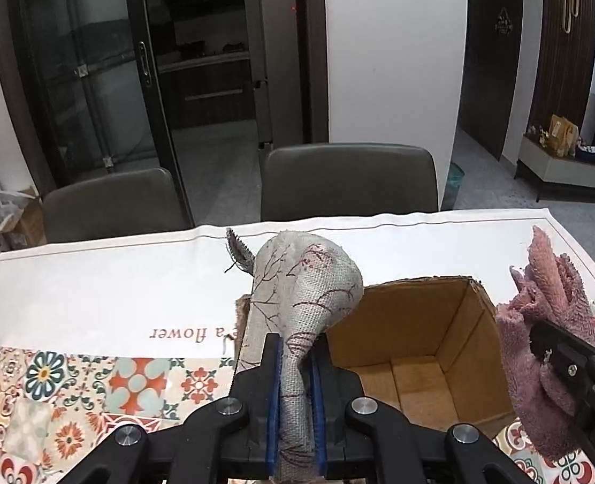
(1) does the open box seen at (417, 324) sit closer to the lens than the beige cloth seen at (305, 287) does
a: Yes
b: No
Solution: b
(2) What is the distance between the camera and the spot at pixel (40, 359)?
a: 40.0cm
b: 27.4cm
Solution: a
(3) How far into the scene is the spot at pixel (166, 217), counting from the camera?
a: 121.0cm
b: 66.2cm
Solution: b
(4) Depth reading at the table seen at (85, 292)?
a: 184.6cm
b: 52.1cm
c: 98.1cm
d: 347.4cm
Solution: b
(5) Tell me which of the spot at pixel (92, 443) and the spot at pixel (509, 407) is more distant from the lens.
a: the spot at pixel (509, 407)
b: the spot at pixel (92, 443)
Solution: b
